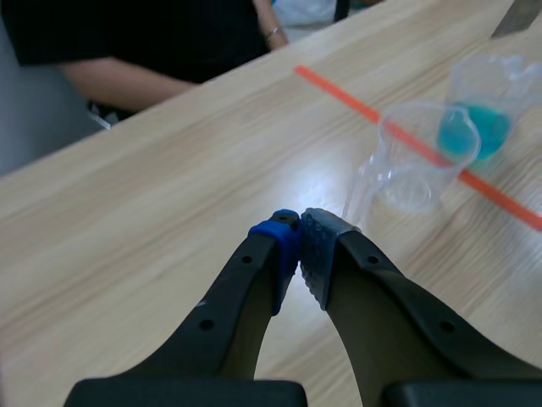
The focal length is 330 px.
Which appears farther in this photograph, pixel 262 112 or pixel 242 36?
pixel 242 36

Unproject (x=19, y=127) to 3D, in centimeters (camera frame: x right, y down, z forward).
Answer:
(-49.3, -16.0, 63.7)

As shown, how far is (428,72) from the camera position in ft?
1.703

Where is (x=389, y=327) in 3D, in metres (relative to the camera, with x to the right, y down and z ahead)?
(0.022, 0.022, 0.063)

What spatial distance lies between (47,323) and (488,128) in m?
0.508

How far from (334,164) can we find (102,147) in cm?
31.6

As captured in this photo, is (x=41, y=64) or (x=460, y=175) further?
(x=41, y=64)

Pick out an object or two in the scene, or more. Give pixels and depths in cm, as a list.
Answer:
- empty cup [414, 156]: 41.8 cm
- blue cup [478, 119]: 38.2 cm

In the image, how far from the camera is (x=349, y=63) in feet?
1.782

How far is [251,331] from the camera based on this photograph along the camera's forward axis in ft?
0.227

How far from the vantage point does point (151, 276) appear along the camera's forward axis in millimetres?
339

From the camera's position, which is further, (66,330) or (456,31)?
(456,31)

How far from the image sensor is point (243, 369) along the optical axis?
6.4cm

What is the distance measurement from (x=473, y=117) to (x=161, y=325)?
410 millimetres

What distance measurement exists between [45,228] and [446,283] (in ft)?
1.436

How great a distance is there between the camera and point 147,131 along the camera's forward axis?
0.469 metres

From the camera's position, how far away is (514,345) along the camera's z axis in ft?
0.938

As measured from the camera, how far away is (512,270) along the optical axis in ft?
1.065
